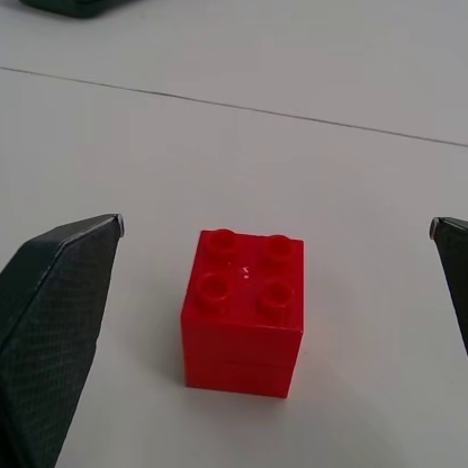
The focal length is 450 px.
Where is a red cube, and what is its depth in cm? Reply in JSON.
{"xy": [243, 312], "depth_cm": 11.3}
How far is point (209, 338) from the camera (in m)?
0.114
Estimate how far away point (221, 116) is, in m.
0.245
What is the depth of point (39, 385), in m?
0.062
